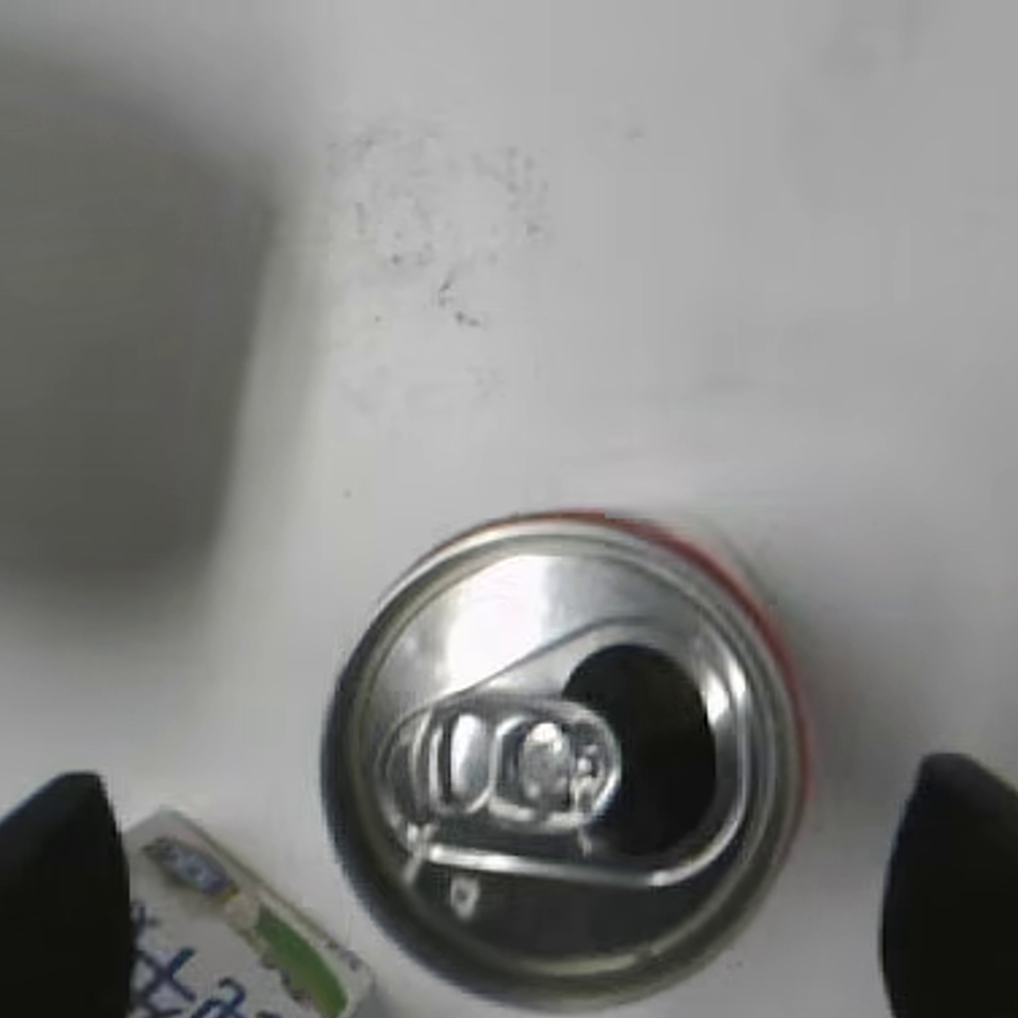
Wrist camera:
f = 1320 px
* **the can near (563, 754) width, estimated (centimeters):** 5
